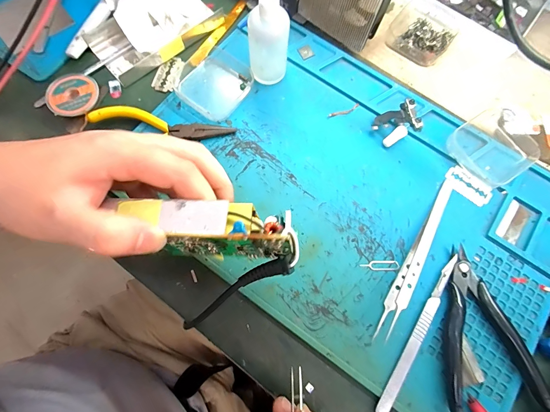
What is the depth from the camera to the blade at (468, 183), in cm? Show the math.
Edges: (447, 171), (490, 200)
Real size across the view ≈ 4.7 cm
Size in pixels = √((490 − 447)² + (200 − 171)²) = 52 px
Focal length ≈ 300 px
Depth = focal length × real size ÷ size in pixels = 300 × 4.7 ÷ 52 = 27.1 cm
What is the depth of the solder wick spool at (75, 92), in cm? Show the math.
Edges: (44, 95), (99, 95)
Real size across the view ≈ 5.1 cm
Size in pixels = 99 − 44 = 55 px
Depth = focal length × real size ÷ size in pixels = 300 × 5.1 ÷ 55 = 27.8 cm
